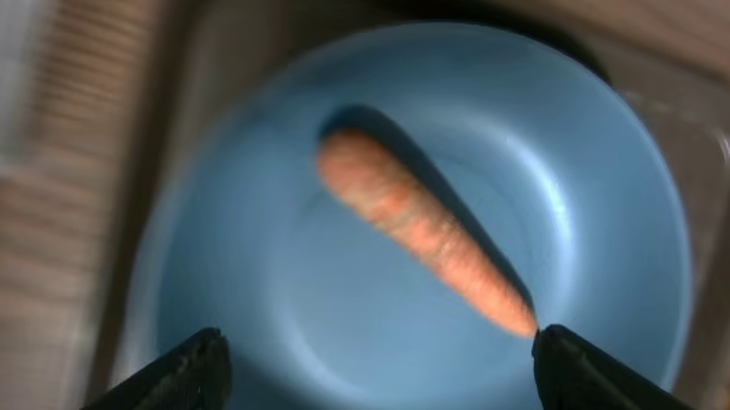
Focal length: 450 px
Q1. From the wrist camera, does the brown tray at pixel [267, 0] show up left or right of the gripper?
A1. Left, as far as I can tell.

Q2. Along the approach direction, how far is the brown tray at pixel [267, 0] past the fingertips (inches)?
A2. Roughly 4.9 inches.

